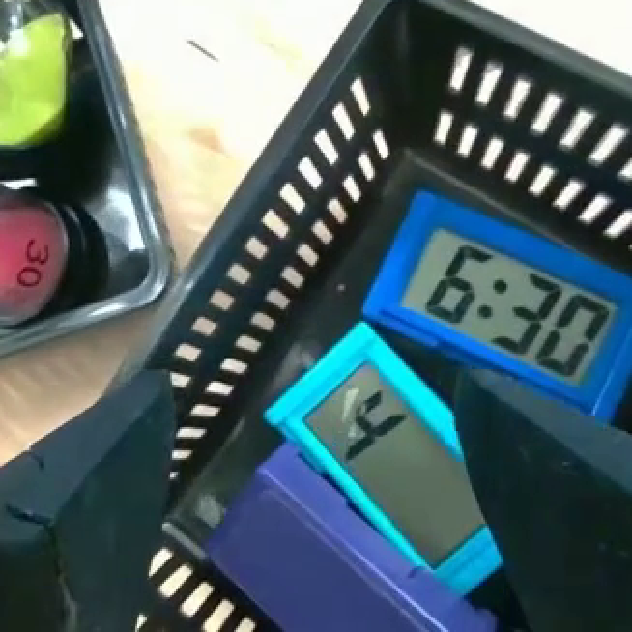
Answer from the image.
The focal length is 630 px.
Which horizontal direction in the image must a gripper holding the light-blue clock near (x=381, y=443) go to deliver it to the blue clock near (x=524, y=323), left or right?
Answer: Right
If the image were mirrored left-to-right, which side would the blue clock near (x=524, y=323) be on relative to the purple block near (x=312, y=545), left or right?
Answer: Left
